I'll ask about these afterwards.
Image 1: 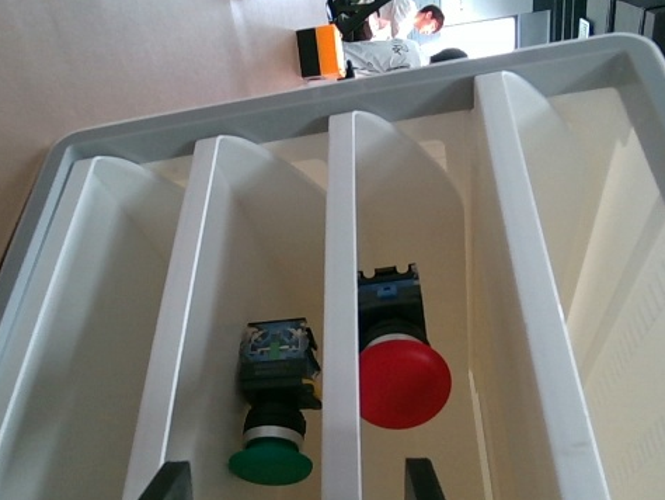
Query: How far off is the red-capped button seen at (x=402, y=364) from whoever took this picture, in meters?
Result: 0.188 meters.
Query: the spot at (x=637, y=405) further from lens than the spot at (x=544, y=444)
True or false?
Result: True.
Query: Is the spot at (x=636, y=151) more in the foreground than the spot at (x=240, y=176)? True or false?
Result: True.
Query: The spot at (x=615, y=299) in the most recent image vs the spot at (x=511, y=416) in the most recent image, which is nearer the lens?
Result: The spot at (x=511, y=416) in the most recent image.
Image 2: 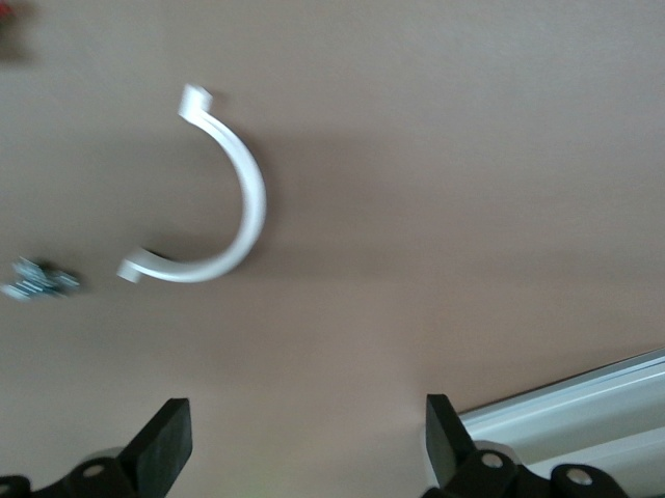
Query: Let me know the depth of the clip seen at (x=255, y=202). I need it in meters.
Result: 0.353 meters.
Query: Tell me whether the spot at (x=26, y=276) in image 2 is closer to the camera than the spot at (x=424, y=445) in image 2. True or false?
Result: True.
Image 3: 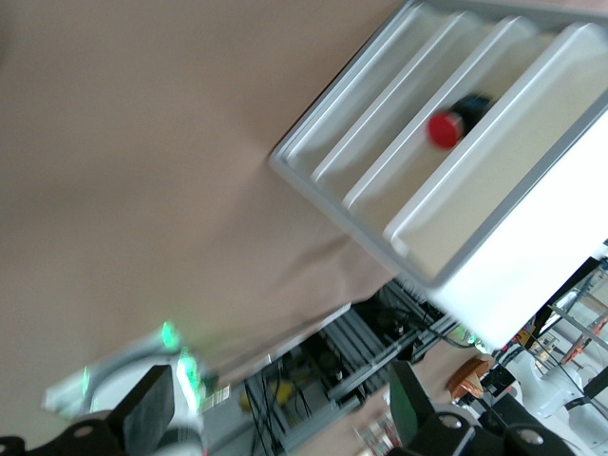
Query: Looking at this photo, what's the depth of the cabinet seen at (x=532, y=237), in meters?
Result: 0.351 meters.
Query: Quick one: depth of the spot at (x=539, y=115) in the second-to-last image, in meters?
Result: 0.326 meters.
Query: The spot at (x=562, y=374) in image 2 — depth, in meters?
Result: 0.421 meters.
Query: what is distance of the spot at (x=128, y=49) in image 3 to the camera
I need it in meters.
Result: 0.339 meters.
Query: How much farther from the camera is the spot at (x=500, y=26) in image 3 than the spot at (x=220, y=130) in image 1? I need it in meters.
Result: 0.104 meters.
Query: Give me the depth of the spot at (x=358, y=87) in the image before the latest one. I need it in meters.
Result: 0.327 meters.
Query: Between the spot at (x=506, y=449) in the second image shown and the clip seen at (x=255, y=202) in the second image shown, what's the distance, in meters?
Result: 0.362 meters.
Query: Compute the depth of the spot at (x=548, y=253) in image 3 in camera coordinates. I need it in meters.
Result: 0.376 meters.
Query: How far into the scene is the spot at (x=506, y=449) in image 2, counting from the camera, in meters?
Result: 0.422 meters.
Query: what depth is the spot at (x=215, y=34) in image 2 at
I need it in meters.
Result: 0.319 meters.
